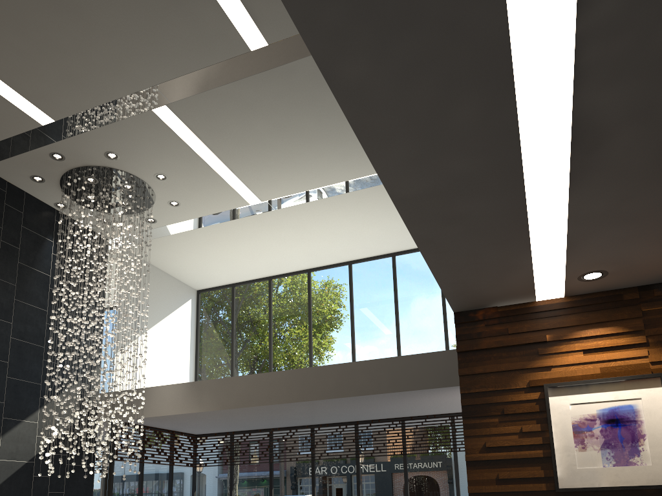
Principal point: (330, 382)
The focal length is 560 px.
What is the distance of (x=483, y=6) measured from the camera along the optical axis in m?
1.68

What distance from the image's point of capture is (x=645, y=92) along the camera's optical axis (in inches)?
80.9

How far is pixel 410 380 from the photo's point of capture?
7.49 m

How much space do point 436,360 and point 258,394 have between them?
270cm

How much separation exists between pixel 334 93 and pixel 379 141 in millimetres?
332

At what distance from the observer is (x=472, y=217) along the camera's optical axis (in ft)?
9.61

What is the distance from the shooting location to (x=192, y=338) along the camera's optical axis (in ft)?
38.4

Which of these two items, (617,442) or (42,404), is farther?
(42,404)

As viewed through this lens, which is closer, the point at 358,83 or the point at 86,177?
the point at 358,83

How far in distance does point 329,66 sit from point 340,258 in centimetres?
887

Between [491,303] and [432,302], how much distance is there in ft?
19.3

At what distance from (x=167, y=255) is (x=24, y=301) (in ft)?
9.81

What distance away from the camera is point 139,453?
966cm

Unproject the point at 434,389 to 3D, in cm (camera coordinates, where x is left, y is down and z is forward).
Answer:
(-137, 10, 739)

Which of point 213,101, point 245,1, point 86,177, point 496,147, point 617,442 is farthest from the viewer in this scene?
point 86,177

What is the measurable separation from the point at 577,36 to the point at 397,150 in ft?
2.52

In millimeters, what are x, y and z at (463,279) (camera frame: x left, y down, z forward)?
(-889, -689, 3747)

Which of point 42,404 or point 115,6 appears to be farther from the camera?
point 42,404

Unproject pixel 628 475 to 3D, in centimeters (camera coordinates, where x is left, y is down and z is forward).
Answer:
(-199, 62, 373)

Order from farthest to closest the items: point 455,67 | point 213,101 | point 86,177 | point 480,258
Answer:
point 86,177 → point 213,101 → point 480,258 → point 455,67

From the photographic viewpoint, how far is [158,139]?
709 cm

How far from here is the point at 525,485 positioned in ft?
13.0

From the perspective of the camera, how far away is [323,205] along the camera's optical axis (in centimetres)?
874
